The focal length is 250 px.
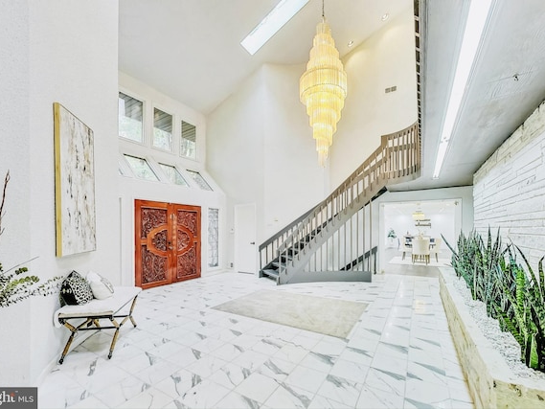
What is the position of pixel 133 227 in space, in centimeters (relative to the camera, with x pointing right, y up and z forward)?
(-293, -49, 542)

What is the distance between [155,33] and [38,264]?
17.7ft

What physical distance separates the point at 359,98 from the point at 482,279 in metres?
6.43

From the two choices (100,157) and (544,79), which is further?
(100,157)

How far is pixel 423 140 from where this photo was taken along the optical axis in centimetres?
332

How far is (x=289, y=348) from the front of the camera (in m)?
2.69

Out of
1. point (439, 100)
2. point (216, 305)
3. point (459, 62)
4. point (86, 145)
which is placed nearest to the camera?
point (459, 62)

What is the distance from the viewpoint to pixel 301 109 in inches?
300

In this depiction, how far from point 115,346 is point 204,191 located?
15.4ft

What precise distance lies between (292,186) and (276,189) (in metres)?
0.57

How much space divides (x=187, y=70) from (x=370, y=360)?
23.6 feet

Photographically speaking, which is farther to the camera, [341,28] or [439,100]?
[341,28]

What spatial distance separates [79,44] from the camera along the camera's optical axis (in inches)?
113

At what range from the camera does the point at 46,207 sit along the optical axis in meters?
2.31

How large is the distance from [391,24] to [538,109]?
6203 mm

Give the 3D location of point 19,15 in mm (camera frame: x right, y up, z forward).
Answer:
(-1897, 1418, 1946)

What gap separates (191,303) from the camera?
443 cm

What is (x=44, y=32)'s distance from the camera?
2.30 metres

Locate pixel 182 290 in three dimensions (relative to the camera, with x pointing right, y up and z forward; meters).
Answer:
(-1.89, -1.81, 5.37)

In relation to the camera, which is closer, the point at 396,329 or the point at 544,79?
the point at 544,79

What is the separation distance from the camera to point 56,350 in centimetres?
248

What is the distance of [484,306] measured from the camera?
2447mm

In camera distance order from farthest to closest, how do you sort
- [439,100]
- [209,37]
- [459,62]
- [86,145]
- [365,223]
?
[365,223] → [209,37] → [86,145] → [439,100] → [459,62]
